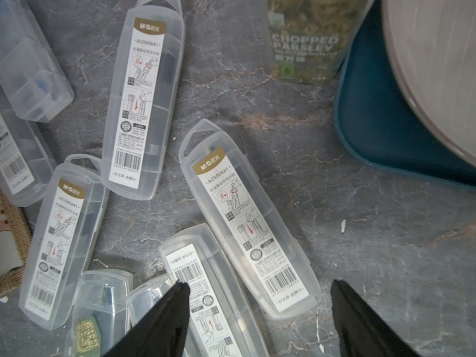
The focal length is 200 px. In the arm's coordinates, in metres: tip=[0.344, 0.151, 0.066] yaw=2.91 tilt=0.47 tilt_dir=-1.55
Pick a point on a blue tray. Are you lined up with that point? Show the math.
Blue tray: at (382, 133)
Spot straight below the gripper: (269, 255)
Offset right in the picture: about 0.075 m
Offset up in the picture: about 0.078 m
Picture right, in the arm's axes = (cos(yaw), sin(yaw)) = (cos(2.91), sin(2.91)) = (-0.973, 0.230)
Picture up, in the arm's axes = (-sin(yaw), cos(yaw)) = (-0.230, -0.973)
Move = offset right * picture right + offset up * picture up = 0.075 * (-0.973, 0.230) + 0.078 * (-0.230, -0.973) = (-0.091, -0.059) m
Goal = tip + move = (0.344, 0.151) + (-0.091, -0.059) = (0.253, 0.092) m
Length of the move = sqrt((-0.091)^2 + (-0.059)^2) = 0.108 m
Lined up (within 0.02 m)? 0.108 >= 0.02, so no
